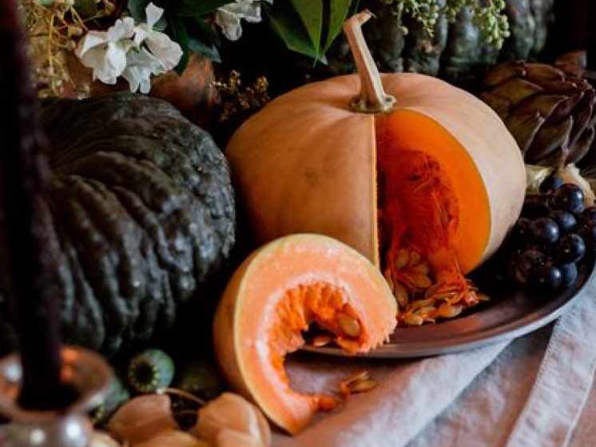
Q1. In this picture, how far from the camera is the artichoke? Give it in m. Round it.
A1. 1.4 metres.

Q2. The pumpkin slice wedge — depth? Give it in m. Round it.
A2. 1.2 metres.

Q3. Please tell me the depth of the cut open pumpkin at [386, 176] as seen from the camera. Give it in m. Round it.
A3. 1.3 metres.

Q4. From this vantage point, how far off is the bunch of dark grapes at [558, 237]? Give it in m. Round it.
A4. 1.3 metres.

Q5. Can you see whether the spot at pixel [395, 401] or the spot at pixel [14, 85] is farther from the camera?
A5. The spot at pixel [395, 401].

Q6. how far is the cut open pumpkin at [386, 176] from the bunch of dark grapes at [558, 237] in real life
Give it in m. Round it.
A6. 0.1 metres.

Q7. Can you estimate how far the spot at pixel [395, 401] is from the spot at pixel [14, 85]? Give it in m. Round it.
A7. 0.3 metres.

